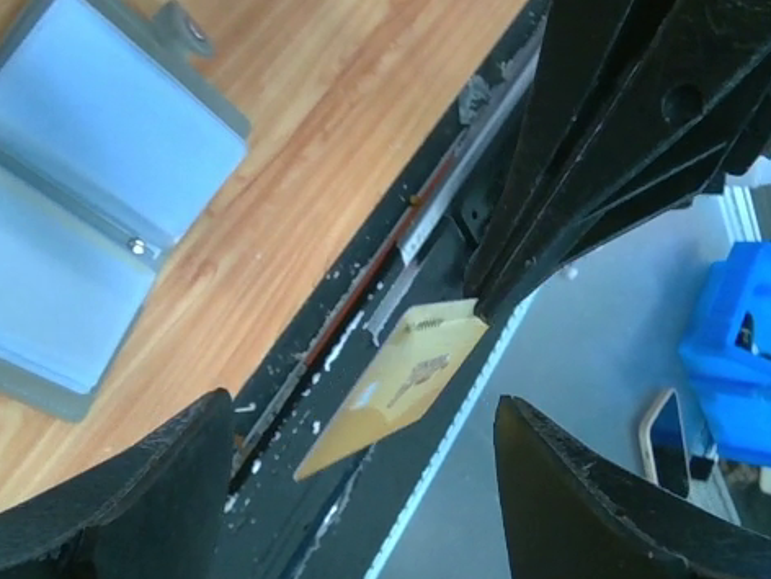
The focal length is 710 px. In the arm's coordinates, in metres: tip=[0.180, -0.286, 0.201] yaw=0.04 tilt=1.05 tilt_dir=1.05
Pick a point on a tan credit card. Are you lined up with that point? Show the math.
Tan credit card: at (435, 337)
Going straight down, the gripper lands at: (54, 340)
Offset right in the picture ≈ 0.037 m
Offset up in the picture ≈ 0.011 m
Picture right, in the arm's axes = (cos(yaw), sin(yaw)) = (cos(0.04), sin(0.04)) = (0.999, 0.040)
Picture up, in the arm's axes = (-sin(yaw), cos(yaw)) = (-0.040, 0.999)
Move = offset right × picture right + offset up × picture up = 0.037 × (0.999, 0.040) + 0.011 × (-0.040, 0.999) = (0.037, 0.012) m
Target = tip + move = (0.180, -0.286) + (0.037, 0.012) = (0.217, -0.274) m
Distance to move = √(0.037² + 0.012²) = 0.039 m
Lined up (within 0.02 m)? 0.039 ≥ 0.02, so no
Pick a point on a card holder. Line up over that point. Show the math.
Card holder: at (79, 154)
Going straight down, the gripper lands at: (54, 340)
Offset right in the picture ≈ 0.007 m
Offset up in the picture ≈ 0.073 m
Picture right, in the arm's axes = (cos(yaw), sin(yaw)) = (cos(0.04), sin(0.04)) = (0.999, 0.040)
Picture up, in the arm's axes = (-sin(yaw), cos(yaw)) = (-0.040, 0.999)
Move = offset right × picture right + offset up × picture up = 0.007 × (0.999, 0.040) + 0.073 × (-0.040, 0.999) = (0.004, 0.073) m
Target = tip + move = (0.180, -0.286) + (0.004, 0.073) = (0.184, -0.213) m
Distance to move = √(0.004² + 0.073²) = 0.073 m
Lined up before moving (within 0.02 m)? 0.073 ≥ 0.02, so no
